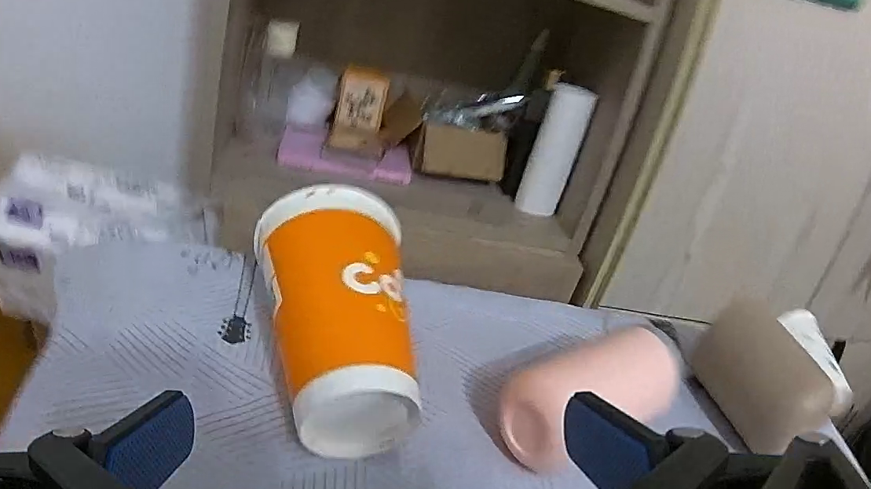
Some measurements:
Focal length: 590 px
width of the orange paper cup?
6.8 centimeters
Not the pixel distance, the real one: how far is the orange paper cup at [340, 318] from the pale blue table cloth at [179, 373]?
10.2 centimeters
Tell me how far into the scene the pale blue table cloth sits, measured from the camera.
30.4 centimeters
